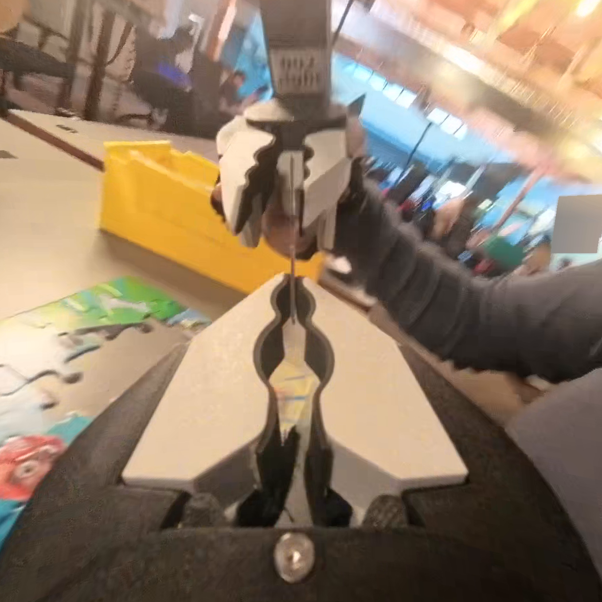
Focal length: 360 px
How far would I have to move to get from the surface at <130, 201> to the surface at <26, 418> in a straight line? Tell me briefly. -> Just about 296 mm.
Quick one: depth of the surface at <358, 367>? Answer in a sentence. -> The camera is 88 mm from the surface at <358, 367>.
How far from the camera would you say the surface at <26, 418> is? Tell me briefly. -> Approximately 207 mm.
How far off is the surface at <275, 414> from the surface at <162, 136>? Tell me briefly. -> About 1228 mm.
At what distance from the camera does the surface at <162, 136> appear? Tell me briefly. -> Looks like 1107 mm.
